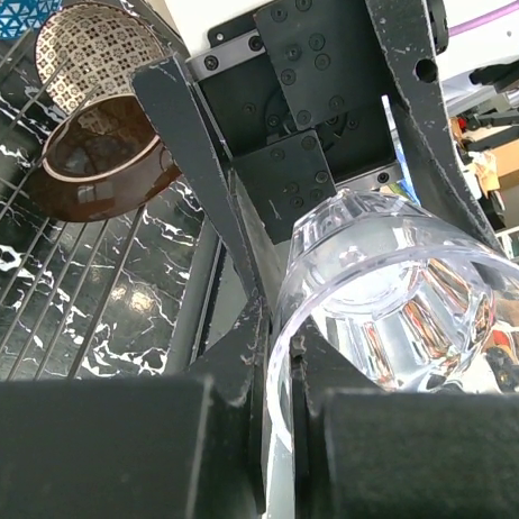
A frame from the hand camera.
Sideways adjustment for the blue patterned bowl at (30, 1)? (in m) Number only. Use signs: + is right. -0.221
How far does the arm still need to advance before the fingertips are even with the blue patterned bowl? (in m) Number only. 0.322
